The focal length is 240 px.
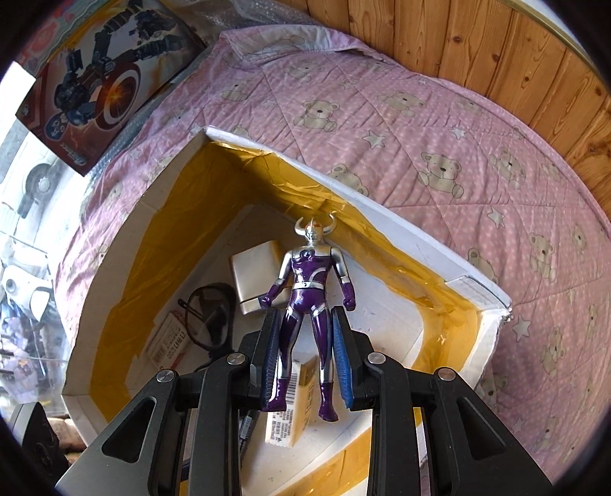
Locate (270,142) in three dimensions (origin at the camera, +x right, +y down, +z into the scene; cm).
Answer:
(-4.2, -14.7, 28.6)

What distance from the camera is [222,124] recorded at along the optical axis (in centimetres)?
31.7

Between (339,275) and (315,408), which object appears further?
(315,408)

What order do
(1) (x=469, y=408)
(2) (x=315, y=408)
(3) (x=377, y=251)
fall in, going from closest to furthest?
(1) (x=469, y=408) < (3) (x=377, y=251) < (2) (x=315, y=408)

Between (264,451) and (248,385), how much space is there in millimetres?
196

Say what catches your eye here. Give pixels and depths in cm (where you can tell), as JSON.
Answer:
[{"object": "white box", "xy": [428, 239], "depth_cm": 9.8}, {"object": "wooden wall panel", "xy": [477, 42]}, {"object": "toy carton", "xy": [103, 80]}, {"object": "bed", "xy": [439, 126], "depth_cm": 24.9}]

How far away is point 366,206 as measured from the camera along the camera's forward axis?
0.110m

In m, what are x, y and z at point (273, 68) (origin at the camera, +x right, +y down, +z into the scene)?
(-0.052, -0.334, 0.328)

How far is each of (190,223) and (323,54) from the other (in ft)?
1.298

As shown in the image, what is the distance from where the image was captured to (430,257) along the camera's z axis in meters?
0.106

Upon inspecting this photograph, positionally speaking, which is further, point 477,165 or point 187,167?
point 477,165

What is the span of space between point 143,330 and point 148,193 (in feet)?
0.507

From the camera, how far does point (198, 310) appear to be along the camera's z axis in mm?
221

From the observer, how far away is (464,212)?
215 mm

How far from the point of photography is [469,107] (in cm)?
25.2

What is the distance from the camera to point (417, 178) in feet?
0.773

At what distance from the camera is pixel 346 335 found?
3.70 inches

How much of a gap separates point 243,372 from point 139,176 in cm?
40.4
